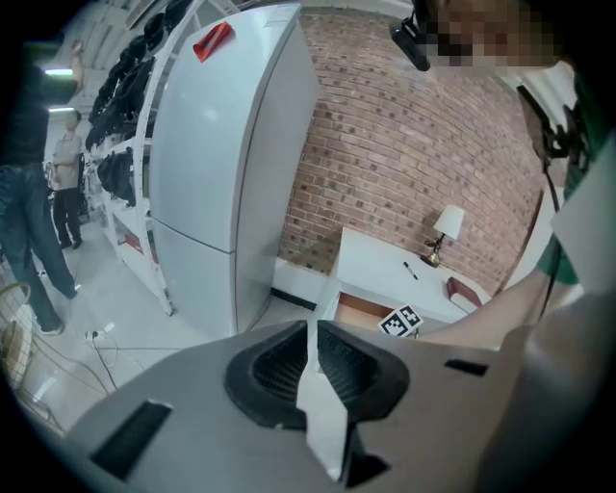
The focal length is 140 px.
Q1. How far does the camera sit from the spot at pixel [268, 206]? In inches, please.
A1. 24.3 inches.

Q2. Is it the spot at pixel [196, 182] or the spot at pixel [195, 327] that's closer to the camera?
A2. The spot at pixel [196, 182].

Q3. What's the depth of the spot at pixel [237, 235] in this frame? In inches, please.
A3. 18.1 inches.

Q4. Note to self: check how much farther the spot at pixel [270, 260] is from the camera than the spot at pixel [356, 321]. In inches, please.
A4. 15.1 inches.

